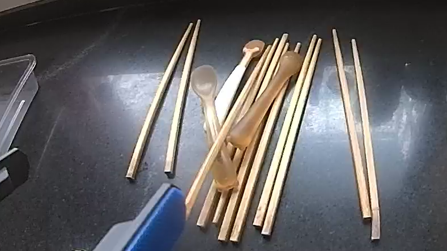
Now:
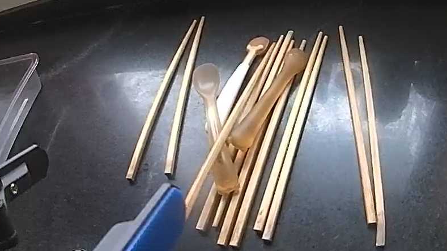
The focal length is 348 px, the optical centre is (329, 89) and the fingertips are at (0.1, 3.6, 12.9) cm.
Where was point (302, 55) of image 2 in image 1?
[297, 57]
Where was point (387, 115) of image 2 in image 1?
[379, 115]
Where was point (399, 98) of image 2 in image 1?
[391, 99]
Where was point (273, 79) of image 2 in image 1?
[269, 80]
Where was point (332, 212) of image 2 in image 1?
[327, 208]
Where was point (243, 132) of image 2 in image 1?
[241, 131]
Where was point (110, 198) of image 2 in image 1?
[108, 197]
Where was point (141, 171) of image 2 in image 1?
[140, 170]
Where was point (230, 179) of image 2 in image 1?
[229, 177]
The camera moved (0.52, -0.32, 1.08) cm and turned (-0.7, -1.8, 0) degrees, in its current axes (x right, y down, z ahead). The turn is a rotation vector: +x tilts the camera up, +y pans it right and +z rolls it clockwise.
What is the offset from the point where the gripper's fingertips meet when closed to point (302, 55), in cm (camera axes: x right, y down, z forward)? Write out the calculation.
Same point in image 1: (297, 57)
Lens distortion: small
Corrected for the turn = (297, 57) rotated by (0.7, 1.8, 0) degrees = (308, 53)
Shift in x = 308 - 302 = 6 px, too small to triangulate
Depth by eye: about 37.2 cm
Right of the camera = (x - centre x) * depth / focal length = (302 - 329) * 37.2 / 348 = -2.9 cm
Down from the camera = (y - centre y) * depth / focal length = (55 - 89) * 37.2 / 348 = -3.6 cm
Offset = (right, down, depth) - fingertips = (-2.9, -3.6, 37.2) - (0.1, 3.6, 12.9) = (-3.0, -7.2, 24.3) cm
Is that point where the fingertips would close? no
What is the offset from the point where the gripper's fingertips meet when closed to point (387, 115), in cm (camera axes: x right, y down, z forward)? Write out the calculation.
Same point in image 1: (379, 115)
Lens distortion: small
Corrected for the turn = (379, 115) rotated by (0.7, 1.8, 0) degrees = (390, 111)
Shift in y = 111 - 115 = -4 px, too small to triangulate
Depth by eye: about 32.7 cm
Right of the camera = (x - centre x) * depth / focal length = (387 - 329) * 32.7 / 348 = 5.5 cm
Down from the camera = (y - centre y) * depth / focal length = (115 - 89) * 32.7 / 348 = 2.4 cm
Offset = (right, down, depth) - fingertips = (5.5, 2.4, 32.7) - (0.1, 3.6, 12.9) = (5.4, -1.2, 19.8) cm
Is that point where the fingertips would close? no
